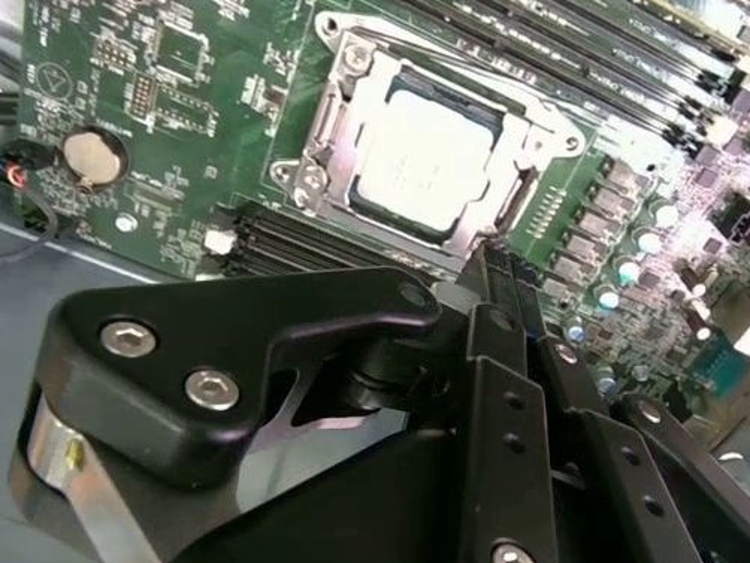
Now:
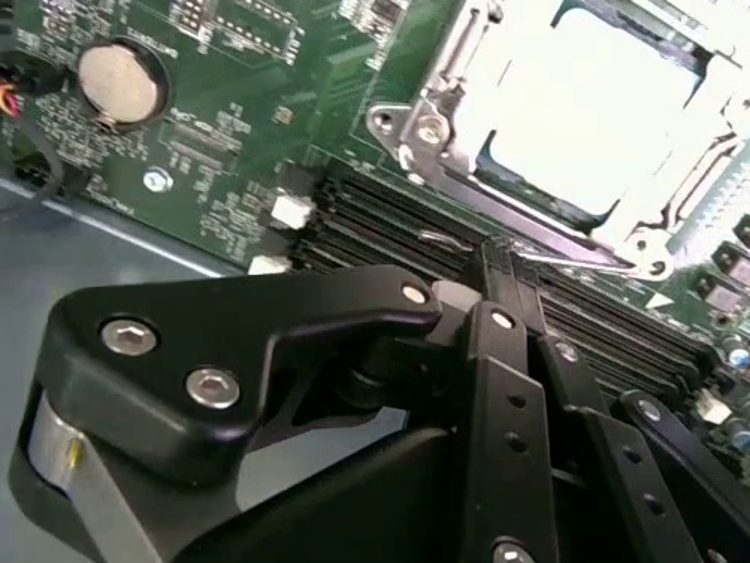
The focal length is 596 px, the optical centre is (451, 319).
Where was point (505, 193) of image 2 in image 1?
[376, 219]
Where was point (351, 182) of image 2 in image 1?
[264, 218]
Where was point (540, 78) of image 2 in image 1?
[384, 137]
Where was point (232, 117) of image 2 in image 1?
[175, 175]
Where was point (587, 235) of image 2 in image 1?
[441, 246]
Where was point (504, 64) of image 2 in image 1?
[357, 130]
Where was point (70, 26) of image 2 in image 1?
[57, 119]
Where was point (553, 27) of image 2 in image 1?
[387, 103]
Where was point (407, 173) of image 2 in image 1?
[303, 208]
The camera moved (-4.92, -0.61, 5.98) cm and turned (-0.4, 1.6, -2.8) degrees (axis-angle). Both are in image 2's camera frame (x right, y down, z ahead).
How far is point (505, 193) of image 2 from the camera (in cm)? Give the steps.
Same point in image 1: (376, 219)
Lens distortion: small
With the camera's turn undone = (376, 219) rotated by (0.4, -1.6, 2.8) degrees = (364, 210)
Shift in x = 364 − 505 = -141 px
Pixels from centre = 364 − 451 = -87 px
Depth = (focal length × move right − pixels from centre × move ahead) / shift = (596 × (-4.92) − (-87) × 5.98) / (-141) = (-2932.32 − (-520.26)) / (-141) = -2412.06 / (-141) = 17.1 cm
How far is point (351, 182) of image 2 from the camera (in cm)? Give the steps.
Same point in image 1: (264, 218)
Lens distortion: small
With the camera's turn undone = (264, 218) rotated by (0.4, -1.6, 2.8) degrees = (251, 203)
Shift in x = 251 − 351 = -100 px
Pixels from centre = 251 − 451 = -200 px
Depth = (focal length × move right − pixels from centre × move ahead) / shift = (596 × (-4.92) − (-200) × 5.98) / (-100) = (-2932.32 − (-1196)) / (-100) = -1736.32 / (-100) = 17.4 cm
